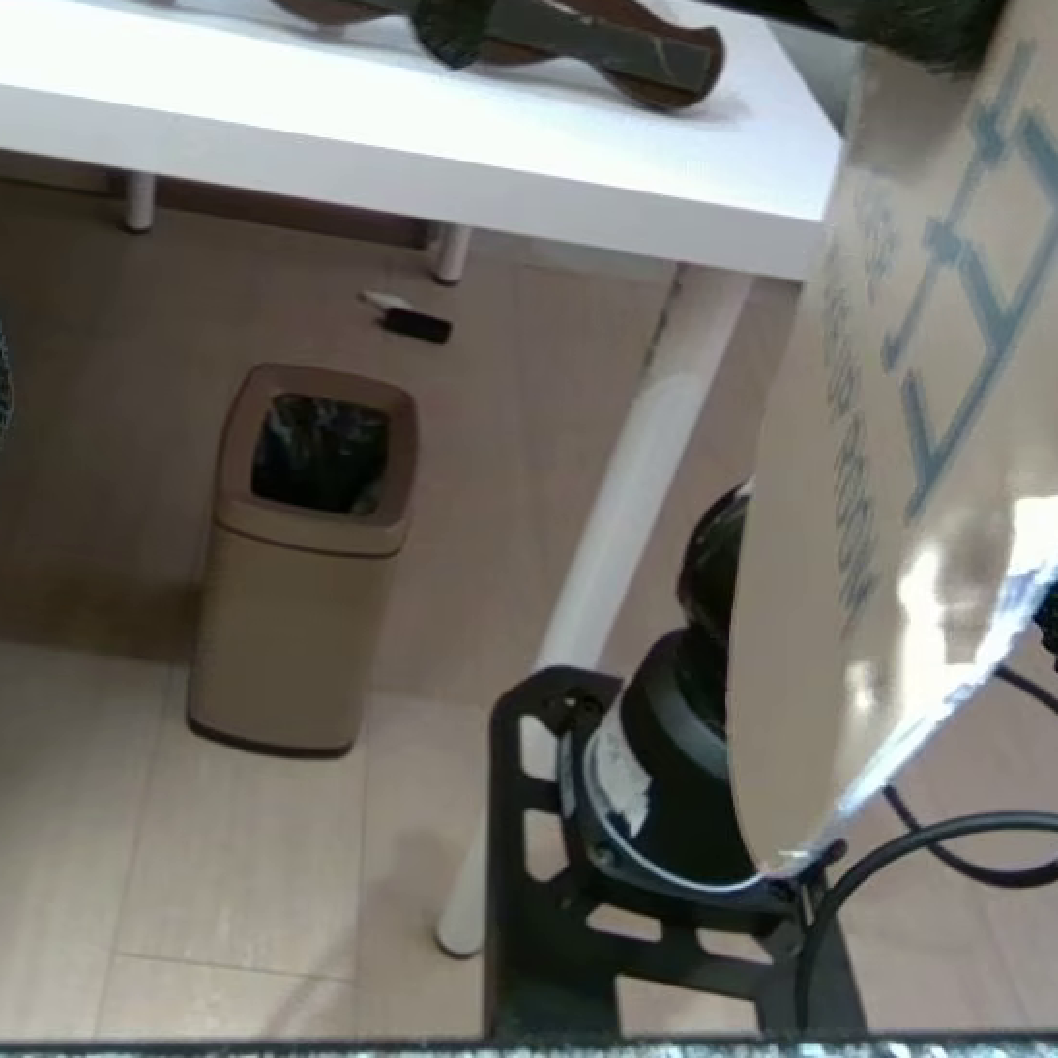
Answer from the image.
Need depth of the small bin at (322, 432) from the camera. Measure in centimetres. About 114.8 centimetres.
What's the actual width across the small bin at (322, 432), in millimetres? About 147 millimetres.
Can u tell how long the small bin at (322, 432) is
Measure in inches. About 13.7 inches.
